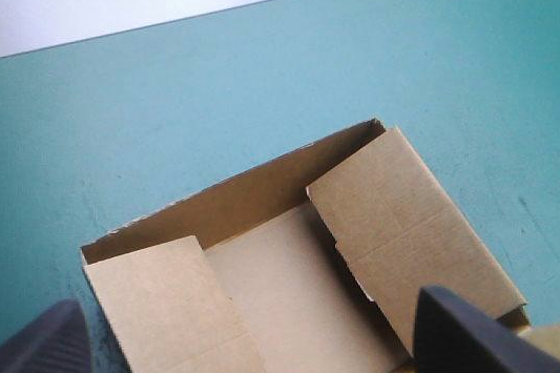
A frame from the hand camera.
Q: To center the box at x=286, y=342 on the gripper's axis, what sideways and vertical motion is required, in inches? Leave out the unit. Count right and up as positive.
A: [+1.5, -8.7]
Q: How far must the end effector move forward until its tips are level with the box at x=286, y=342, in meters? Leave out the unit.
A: 0.294
